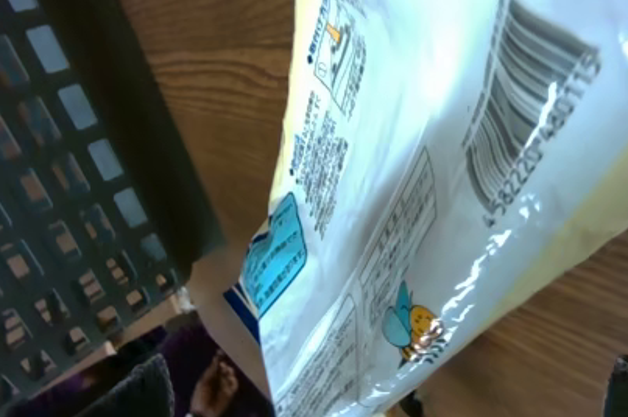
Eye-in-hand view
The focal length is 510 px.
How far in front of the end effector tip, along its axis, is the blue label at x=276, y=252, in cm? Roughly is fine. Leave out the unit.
8
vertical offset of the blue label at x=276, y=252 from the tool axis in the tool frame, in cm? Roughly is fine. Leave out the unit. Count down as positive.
2
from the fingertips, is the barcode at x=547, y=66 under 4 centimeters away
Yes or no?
no
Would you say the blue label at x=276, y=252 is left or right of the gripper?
left
